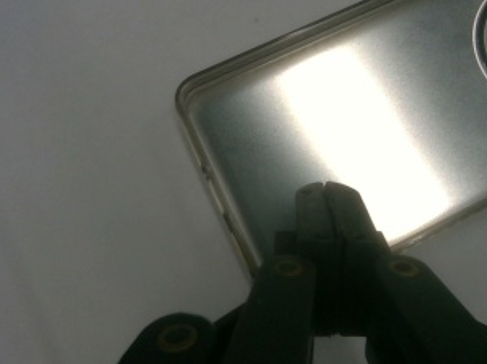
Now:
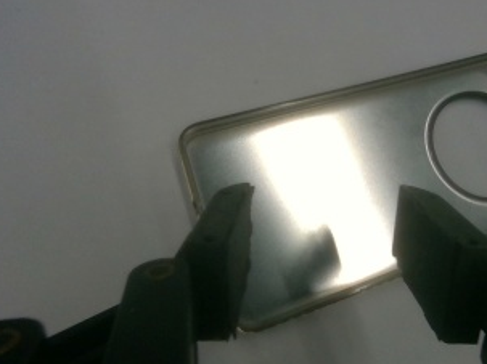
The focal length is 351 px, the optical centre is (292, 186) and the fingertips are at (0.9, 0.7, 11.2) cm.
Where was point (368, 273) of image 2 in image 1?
[422, 223]
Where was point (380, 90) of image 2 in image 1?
out of view
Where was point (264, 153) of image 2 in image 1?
[282, 97]
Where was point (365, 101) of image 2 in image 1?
[391, 16]
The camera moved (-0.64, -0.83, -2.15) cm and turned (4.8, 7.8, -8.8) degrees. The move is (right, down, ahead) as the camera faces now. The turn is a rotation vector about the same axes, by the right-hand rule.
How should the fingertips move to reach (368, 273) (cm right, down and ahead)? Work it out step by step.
Same point in image 1: (422, 223)
Lens distortion: small
With the camera's turn undone = (422, 223) rotated by (-4.8, -7.8, 8.8) degrees = (362, 266)
Parallax in y = 266 − 273 = -7 px, too small to triangulate
Depth ≈ 13.9 cm
Right of the camera = (x − centre x) × depth / focal length = (368 − 292) × 13.9 / 351 = 3.0 cm
Down from the camera = (y − centre y) × depth / focal length = (273 − 186) × 13.9 / 351 = 3.4 cm
From the fingertips = (right, down, depth) − fingertips = (3.0, 3.4, 13.9) − (0.9, 0.7, 11.2) = (2.1, 2.7, 2.7) cm
Between the fingers? no
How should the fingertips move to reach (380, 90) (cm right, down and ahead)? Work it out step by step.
Same point in image 1: out of view, so can't triangulate
Depth ≈ 16.1 cm
Right of the camera = (x − centre x) × depth / focal length = (380 − 292) × 16.1 / 351 = 4.0 cm
Down from the camera = (y − centre y) × depth / focal length = (90 − 186) × 16.1 / 351 = -4.4 cm
From the fingertips = (right, down, depth) − fingertips = (4.0, -4.4, 16.1) − (0.9, 0.7, 11.2) = (3.1, -5.1, 4.9) cm
Between the fingers? no
